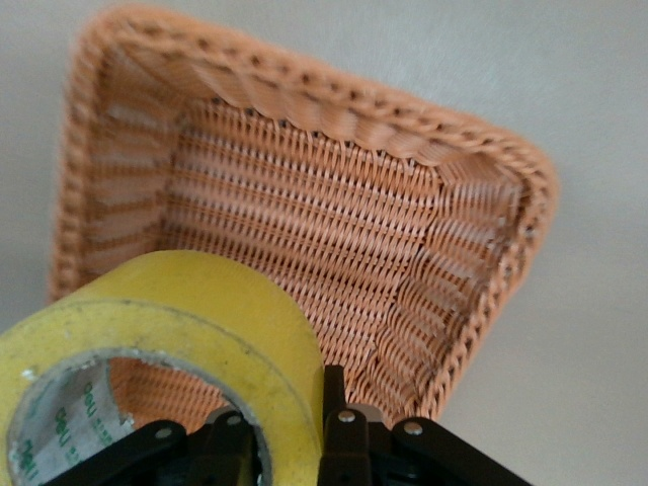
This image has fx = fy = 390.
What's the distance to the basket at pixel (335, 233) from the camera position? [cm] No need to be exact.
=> 26 cm
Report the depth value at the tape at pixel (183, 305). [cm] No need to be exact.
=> 11 cm
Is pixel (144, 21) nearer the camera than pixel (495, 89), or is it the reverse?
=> pixel (144, 21)
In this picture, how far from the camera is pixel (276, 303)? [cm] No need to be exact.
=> 14 cm
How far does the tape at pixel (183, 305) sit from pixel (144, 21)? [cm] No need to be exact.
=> 13 cm
